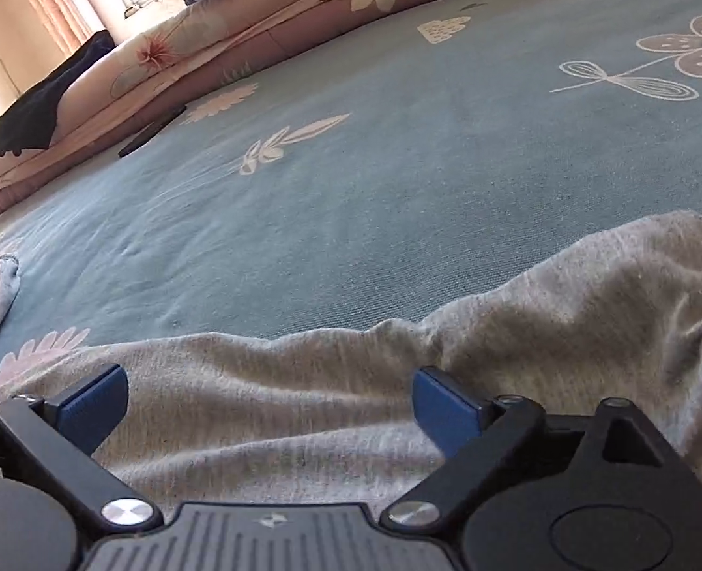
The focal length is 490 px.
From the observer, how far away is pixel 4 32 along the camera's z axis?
1944mm

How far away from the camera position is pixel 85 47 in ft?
3.301

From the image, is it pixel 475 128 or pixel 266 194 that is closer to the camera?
pixel 475 128

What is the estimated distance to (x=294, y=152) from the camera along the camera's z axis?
389 mm

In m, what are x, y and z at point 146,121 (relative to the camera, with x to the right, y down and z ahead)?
(-0.426, -0.349, 0.923)

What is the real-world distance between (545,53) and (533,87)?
72 millimetres

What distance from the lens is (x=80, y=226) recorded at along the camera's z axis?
51.0 cm

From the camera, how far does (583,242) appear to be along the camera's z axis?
125 millimetres

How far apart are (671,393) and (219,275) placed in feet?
0.796

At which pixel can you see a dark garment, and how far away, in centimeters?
(48, 105), 88.5 centimeters

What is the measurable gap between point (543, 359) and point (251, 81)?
2.600ft

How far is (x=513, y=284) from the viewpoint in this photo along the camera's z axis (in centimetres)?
13.5

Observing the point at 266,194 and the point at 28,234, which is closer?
the point at 266,194

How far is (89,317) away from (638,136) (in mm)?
369

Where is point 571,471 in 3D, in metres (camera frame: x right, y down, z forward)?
(0.035, 0.029, 0.066)

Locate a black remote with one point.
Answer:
(152, 131)

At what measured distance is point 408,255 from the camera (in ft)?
0.713

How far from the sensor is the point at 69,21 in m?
1.983

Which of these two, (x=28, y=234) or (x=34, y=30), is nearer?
(x=28, y=234)
